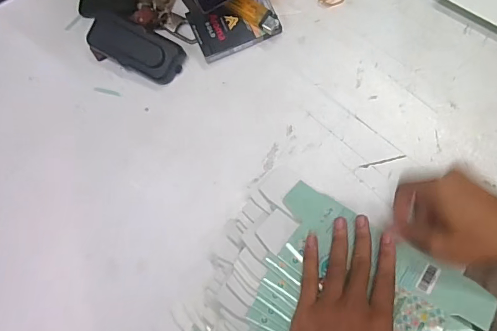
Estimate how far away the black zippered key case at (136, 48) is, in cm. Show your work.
Edge pixels: (89, 29), (182, 68)
True size ~ 11.6 cm
Size in the image = sqrt((182 - 89)**2 + (68 - 29)**2) = 101 px
Focal length ~ 410 px
Depth = focal length * true size / size in the image = 410 * 11.6 / 101 = 47.1 cm
